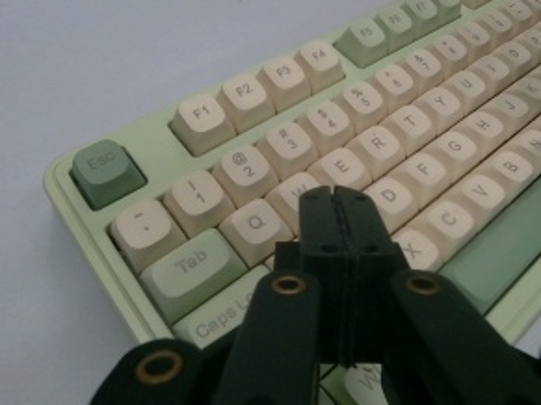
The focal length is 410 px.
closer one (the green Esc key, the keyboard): The green Esc key.
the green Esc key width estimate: 1.7 cm.
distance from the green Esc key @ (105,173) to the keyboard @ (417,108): 11.9 cm.
